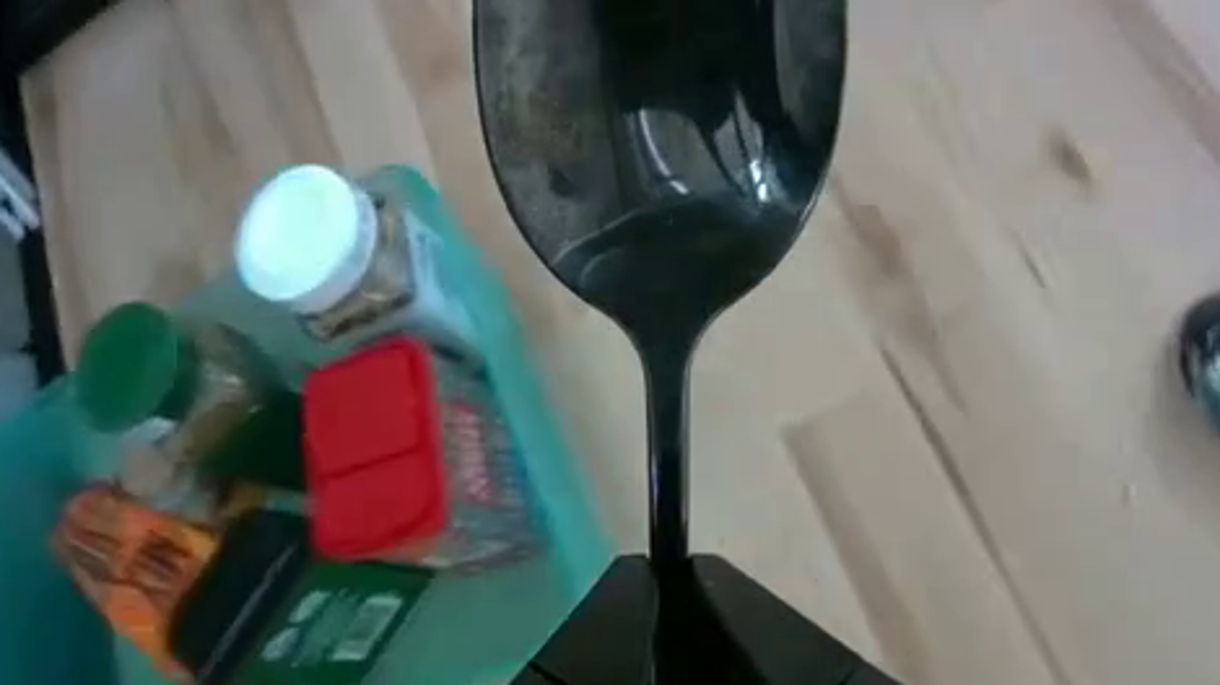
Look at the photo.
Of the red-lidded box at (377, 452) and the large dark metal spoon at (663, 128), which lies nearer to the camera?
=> The large dark metal spoon
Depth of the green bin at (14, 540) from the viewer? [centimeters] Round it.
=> 36 cm
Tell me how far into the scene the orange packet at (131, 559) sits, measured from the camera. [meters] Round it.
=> 0.36 m
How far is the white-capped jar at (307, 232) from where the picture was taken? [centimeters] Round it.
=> 26 cm
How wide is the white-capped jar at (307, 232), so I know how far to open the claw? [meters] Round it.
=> 0.05 m
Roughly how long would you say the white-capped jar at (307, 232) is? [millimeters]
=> 81 mm
